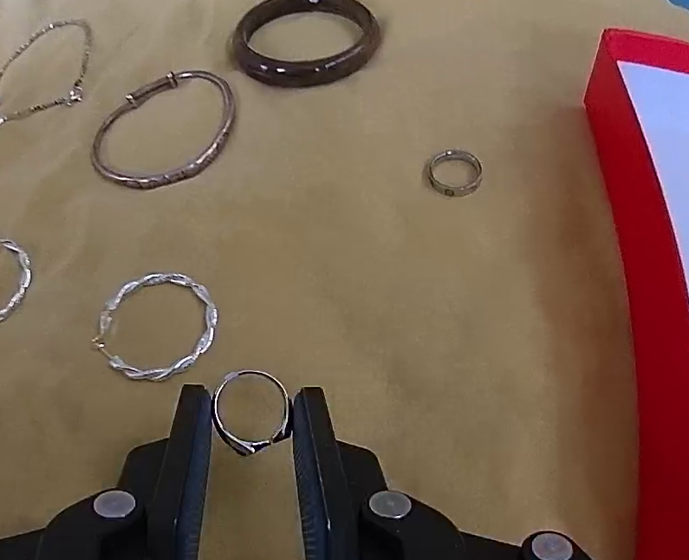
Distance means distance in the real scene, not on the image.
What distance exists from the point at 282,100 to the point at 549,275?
0.135 m

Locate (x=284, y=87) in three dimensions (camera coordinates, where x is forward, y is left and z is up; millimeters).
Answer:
(231, 25, 87)

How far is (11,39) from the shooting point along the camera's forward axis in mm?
287

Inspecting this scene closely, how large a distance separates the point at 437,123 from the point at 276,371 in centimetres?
12.1

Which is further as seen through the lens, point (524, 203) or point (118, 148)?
point (118, 148)

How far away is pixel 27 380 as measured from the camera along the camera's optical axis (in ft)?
0.501

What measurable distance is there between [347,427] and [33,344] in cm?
11.1

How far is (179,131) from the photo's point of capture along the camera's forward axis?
0.717 feet

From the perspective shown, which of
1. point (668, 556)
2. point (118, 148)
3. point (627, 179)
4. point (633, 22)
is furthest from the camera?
point (633, 22)

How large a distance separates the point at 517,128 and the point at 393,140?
0.052 meters

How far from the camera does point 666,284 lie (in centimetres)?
12.8

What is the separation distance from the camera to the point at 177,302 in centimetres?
17.0

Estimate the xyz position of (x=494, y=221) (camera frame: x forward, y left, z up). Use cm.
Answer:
(18.0, -5.2, 2.0)

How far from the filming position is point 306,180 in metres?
0.197

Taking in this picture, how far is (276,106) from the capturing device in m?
0.224

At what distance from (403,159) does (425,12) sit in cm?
11.0

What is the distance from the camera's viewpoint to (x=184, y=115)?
22.4 centimetres

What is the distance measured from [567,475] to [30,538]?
128 mm

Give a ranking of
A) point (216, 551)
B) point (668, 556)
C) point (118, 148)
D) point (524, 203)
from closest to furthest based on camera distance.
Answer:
point (668, 556) → point (216, 551) → point (524, 203) → point (118, 148)

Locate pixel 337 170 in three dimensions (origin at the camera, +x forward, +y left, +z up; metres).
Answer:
(0.199, 0.002, 0.041)

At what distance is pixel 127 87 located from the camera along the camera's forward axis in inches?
9.46

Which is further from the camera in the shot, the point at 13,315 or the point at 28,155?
the point at 28,155
